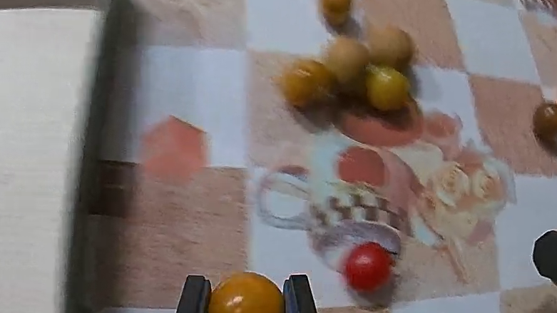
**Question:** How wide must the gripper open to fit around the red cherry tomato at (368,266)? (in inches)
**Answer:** 0.9

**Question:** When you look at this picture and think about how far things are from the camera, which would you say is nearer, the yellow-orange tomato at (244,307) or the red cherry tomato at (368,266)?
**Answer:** yellow-orange tomato

